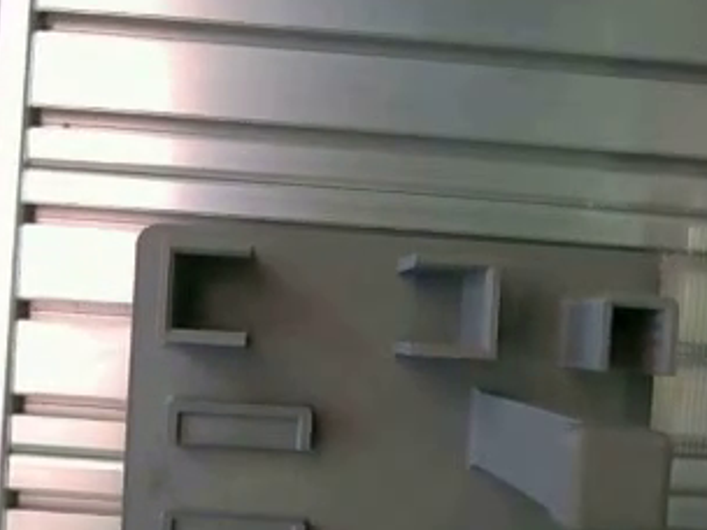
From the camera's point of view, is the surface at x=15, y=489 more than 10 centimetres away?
yep

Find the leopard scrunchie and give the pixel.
There isn't a leopard scrunchie in this view.

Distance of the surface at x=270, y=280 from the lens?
It's roughly 38.0 centimetres from the lens.

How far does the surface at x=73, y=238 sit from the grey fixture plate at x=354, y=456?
~14.8 centimetres

